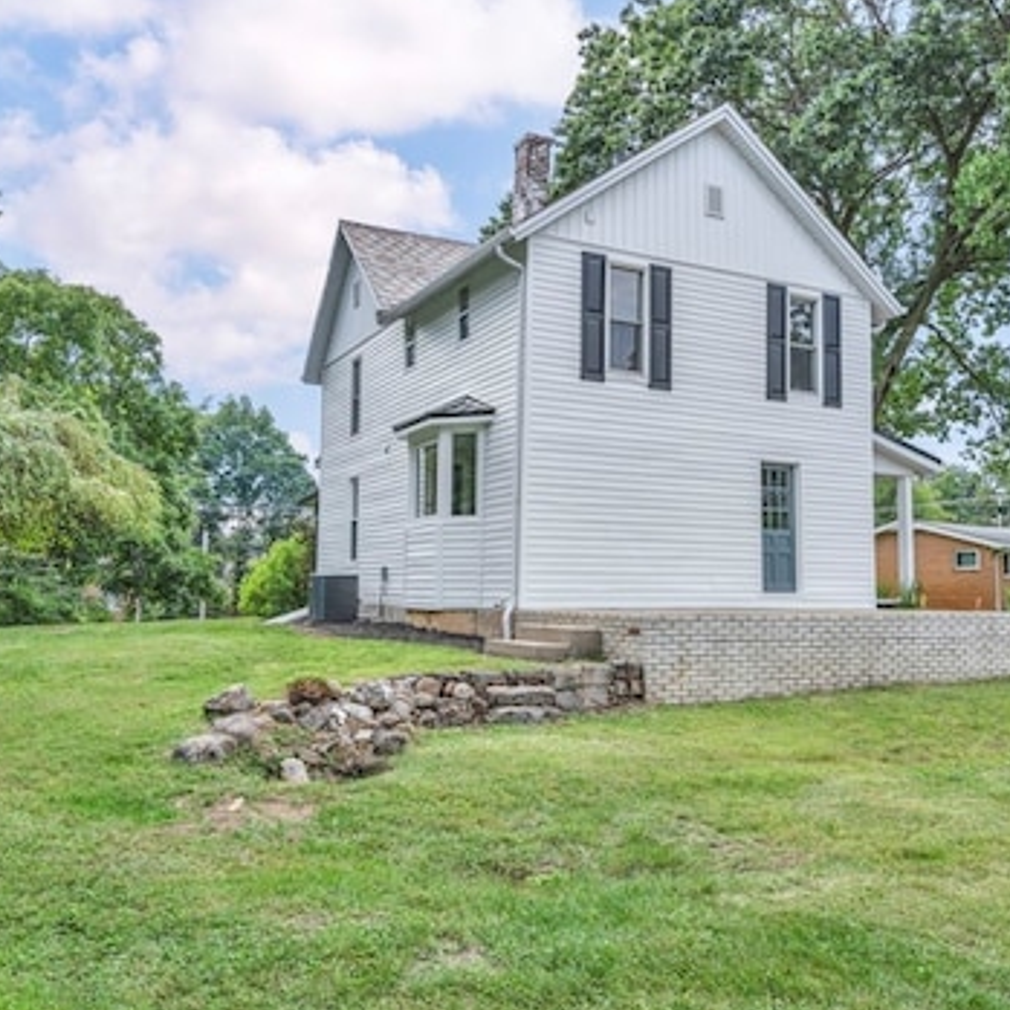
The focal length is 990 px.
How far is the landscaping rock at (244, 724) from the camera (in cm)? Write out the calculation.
Edges: (211, 723), (270, 723)
True size ≈ 38.2 cm
Apparent size = 270 − 211 = 59 px
Depth = focal length × true size / apparent size = 990 × 38.2 / 59 = 641.0 cm
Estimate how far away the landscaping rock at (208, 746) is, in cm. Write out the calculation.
Edges: (172, 751), (236, 745)
True size ≈ 39.5 cm
Apparent size = √((236 − 172)² + (751 − 745)²) = 64 px
Depth = focal length × true size / apparent size = 990 × 39.5 / 64 = 611.0 cm
